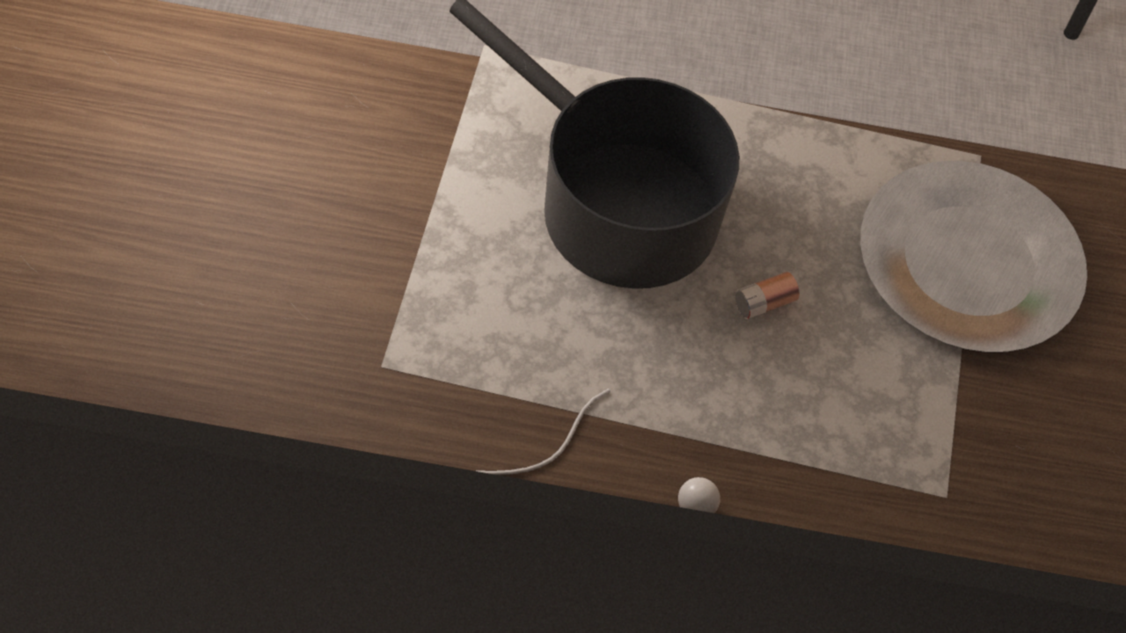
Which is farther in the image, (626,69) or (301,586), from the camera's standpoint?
(626,69)

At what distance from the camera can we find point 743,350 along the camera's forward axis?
1745 mm

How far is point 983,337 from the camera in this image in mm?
1763

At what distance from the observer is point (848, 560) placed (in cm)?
108.2

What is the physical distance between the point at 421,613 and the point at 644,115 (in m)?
0.744

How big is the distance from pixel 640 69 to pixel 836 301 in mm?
1096

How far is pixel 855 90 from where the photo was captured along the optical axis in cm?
281.2

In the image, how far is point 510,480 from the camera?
109.2 centimetres

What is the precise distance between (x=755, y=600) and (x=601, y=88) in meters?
0.769

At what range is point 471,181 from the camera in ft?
6.004

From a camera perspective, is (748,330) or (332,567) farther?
(748,330)

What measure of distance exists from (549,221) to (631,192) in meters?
0.110

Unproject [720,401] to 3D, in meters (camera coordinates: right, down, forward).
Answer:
(0.163, 0.088, 1.710)

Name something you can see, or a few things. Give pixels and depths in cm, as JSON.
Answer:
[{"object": "pot", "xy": [627, 170], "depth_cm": 185.1}, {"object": "plate", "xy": [973, 256], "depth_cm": 182.9}]

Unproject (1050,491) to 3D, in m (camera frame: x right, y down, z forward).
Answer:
(0.498, 0.178, 1.689)

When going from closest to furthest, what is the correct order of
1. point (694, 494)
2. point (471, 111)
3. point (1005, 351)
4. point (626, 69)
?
1. point (694, 494)
2. point (1005, 351)
3. point (471, 111)
4. point (626, 69)

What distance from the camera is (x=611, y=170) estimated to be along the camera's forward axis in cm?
185.0

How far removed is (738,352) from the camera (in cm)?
174.3
